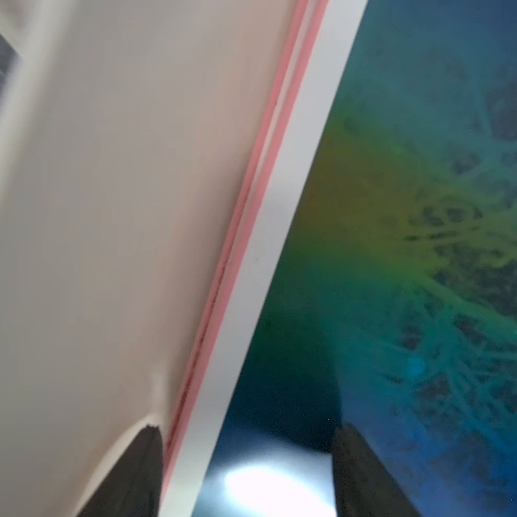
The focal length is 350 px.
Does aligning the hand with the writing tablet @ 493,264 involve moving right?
Yes
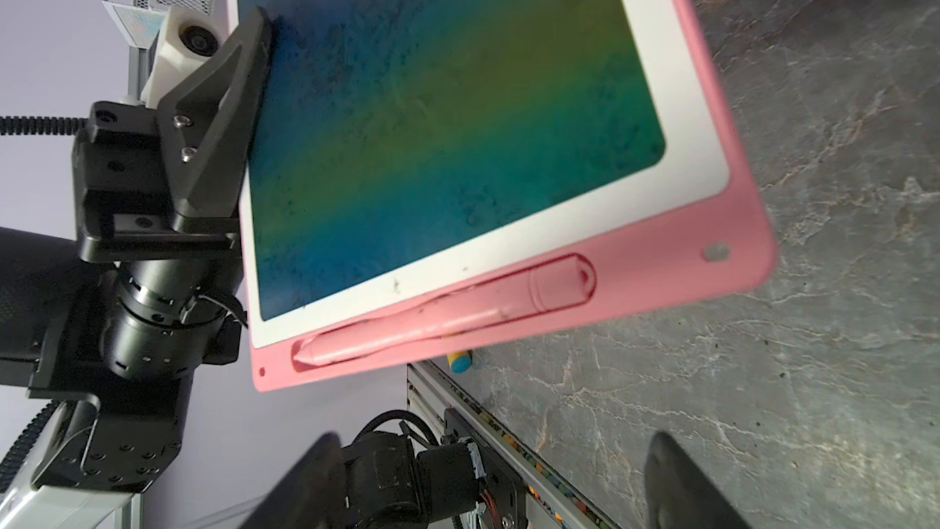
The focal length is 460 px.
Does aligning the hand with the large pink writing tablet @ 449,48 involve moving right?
No
